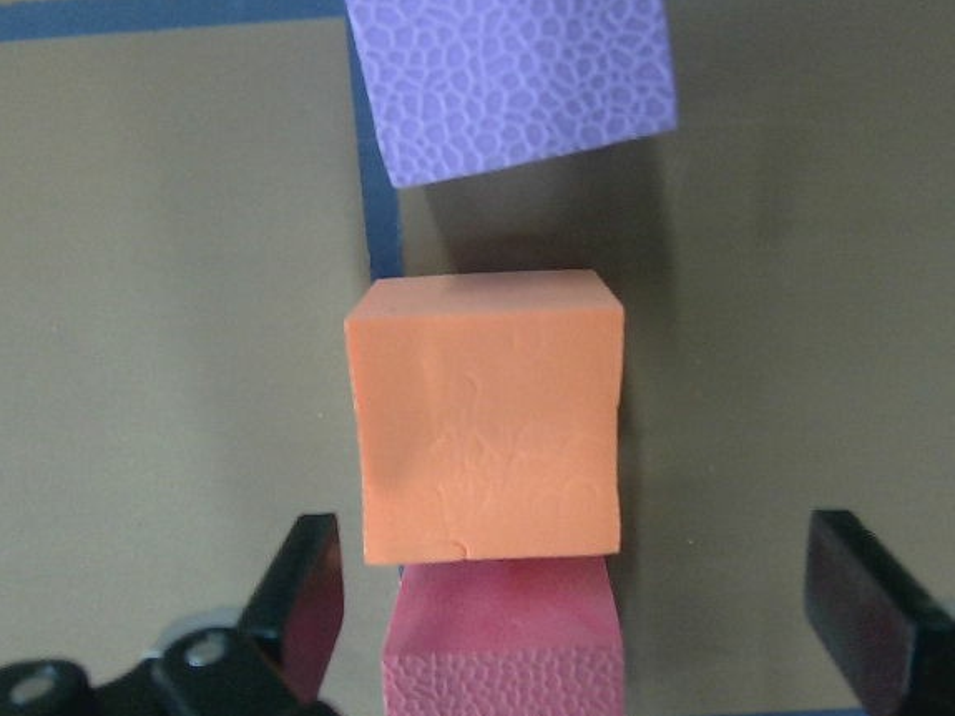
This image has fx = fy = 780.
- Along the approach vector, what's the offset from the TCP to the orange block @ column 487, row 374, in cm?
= 1.9
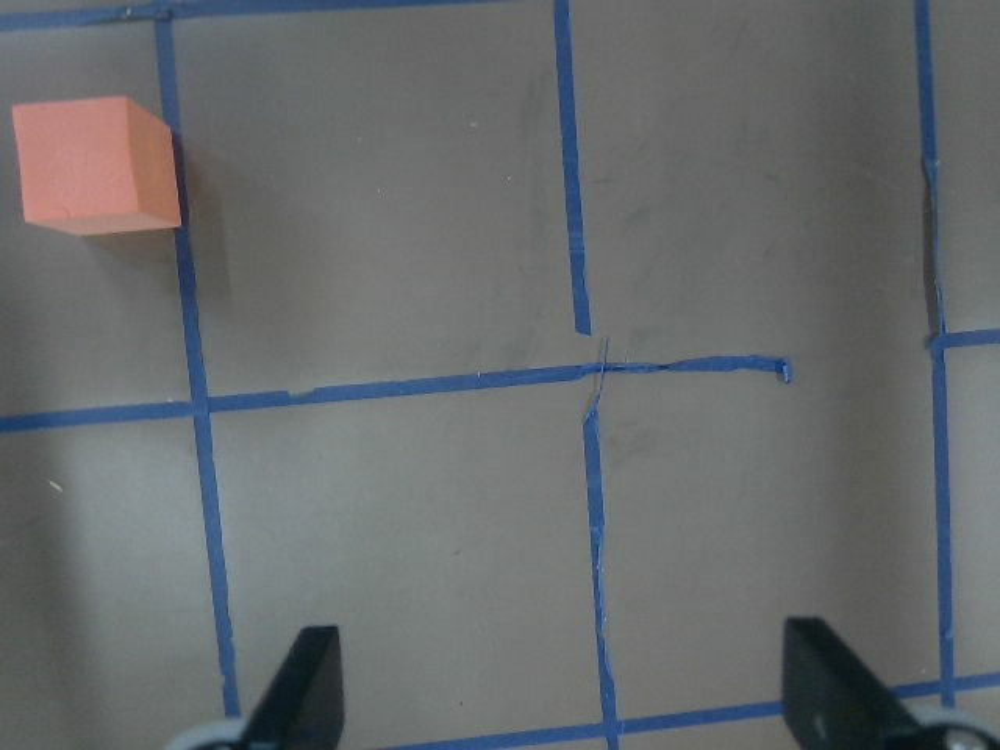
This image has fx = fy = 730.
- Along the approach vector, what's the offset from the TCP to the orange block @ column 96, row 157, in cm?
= 23.5
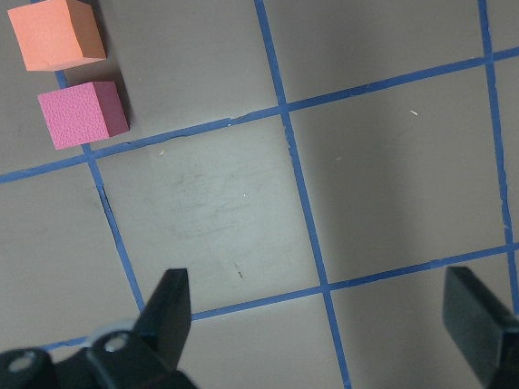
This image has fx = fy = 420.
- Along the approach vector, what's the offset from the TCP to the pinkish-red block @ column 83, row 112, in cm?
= 29.4
